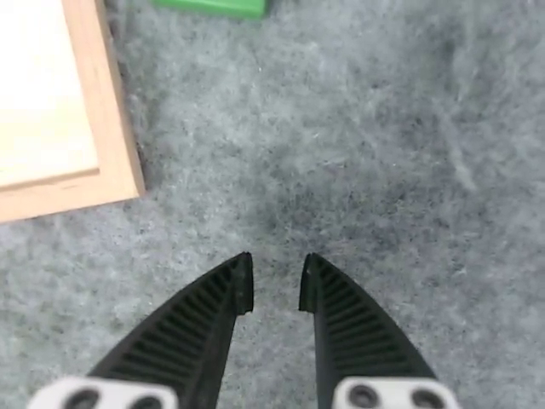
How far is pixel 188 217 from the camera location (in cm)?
13.9

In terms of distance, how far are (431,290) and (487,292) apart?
2.1 cm

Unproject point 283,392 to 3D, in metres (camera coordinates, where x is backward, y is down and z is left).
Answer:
(-0.147, 0.072, -0.006)

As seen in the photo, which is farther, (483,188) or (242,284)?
(483,188)

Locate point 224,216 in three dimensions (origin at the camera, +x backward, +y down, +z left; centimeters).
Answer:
(-13.9, 0.5, 1.6)

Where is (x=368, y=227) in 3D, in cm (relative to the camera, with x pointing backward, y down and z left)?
(-14.1, 1.0, -3.6)

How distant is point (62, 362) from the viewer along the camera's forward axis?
143 mm

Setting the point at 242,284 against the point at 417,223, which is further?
the point at 417,223

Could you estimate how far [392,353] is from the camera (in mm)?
89

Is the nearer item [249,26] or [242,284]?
[242,284]

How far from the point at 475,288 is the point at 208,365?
107 mm

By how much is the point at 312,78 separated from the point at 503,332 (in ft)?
0.389

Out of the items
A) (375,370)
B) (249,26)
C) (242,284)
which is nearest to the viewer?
(375,370)

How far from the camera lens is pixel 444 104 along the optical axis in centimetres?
13.6

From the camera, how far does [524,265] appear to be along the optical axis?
0.144 meters

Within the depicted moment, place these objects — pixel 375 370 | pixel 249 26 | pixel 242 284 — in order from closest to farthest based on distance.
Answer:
pixel 375 370
pixel 242 284
pixel 249 26

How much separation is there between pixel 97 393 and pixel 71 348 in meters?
0.086

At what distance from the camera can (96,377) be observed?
7.5 cm

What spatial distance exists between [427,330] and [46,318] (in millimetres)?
141

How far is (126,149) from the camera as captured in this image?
0.424 feet

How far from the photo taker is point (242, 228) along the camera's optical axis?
14.0 centimetres

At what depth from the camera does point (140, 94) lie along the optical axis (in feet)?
0.441

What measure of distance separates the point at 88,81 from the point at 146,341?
0.289 feet
